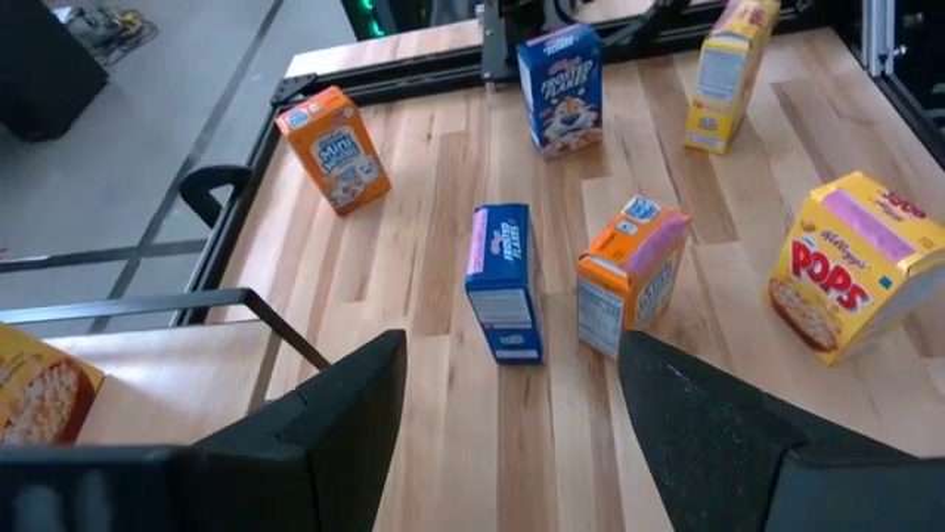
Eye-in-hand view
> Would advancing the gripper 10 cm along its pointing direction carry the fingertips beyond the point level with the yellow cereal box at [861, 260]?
no
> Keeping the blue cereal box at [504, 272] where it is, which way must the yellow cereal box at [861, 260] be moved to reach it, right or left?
left
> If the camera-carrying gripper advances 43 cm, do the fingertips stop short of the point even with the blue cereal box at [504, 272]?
no
